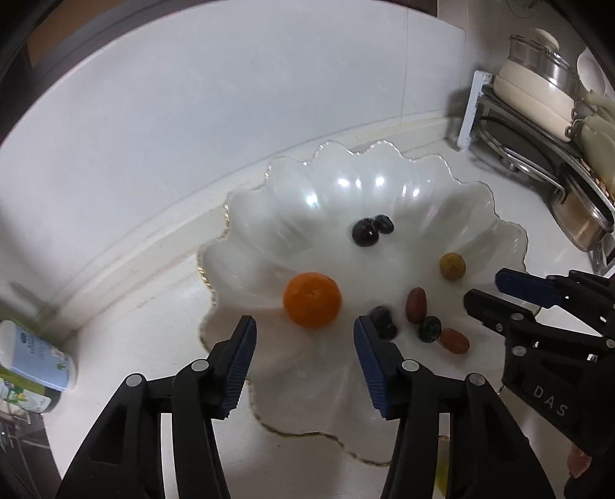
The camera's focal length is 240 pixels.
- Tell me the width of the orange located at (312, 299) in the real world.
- Approximately 4.5 centimetres.
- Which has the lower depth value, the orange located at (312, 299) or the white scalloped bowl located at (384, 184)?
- The orange is nearer the lens.
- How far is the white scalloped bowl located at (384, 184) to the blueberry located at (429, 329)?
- Roughly 15.6 centimetres in a straight line.
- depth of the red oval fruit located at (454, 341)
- 15.4 centimetres, roughly.
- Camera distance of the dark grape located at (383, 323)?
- Approximately 16.4 centimetres.
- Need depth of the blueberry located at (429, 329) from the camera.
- The blueberry located at (429, 329) sits about 16.1 centimetres away.
